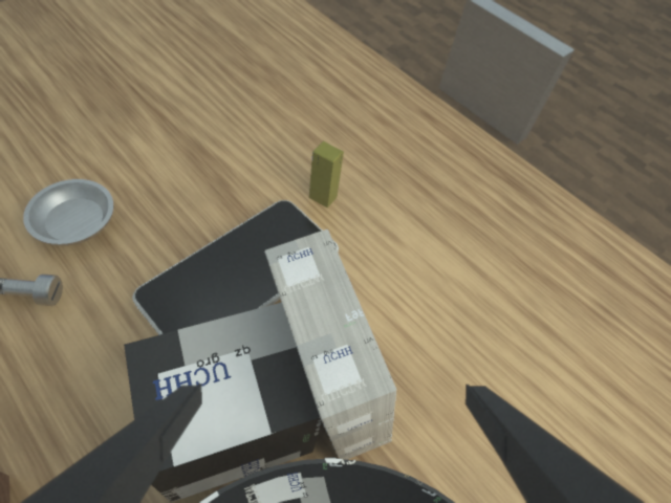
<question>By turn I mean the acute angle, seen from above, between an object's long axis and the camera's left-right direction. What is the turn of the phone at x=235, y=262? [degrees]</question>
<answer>43 deg</answer>
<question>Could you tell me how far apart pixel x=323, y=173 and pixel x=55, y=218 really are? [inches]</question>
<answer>8.7 inches</answer>
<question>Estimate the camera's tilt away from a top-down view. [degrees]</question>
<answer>35 deg</answer>
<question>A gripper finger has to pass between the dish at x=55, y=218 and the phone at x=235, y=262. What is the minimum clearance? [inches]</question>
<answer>2.3 inches</answer>
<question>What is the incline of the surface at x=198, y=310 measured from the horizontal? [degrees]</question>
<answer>0 deg</answer>
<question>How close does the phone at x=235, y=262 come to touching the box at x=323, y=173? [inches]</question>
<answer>0.7 inches</answer>
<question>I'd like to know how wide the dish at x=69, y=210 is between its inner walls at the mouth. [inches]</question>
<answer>2.3 inches</answer>
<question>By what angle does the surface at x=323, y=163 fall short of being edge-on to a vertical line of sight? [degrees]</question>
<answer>1 deg</answer>
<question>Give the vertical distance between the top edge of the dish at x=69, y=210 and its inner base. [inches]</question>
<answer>0.5 inches</answer>
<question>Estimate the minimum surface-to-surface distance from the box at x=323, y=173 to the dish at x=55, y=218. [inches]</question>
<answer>6.4 inches</answer>
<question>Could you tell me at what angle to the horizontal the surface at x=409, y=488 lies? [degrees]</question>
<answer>77 deg</answer>
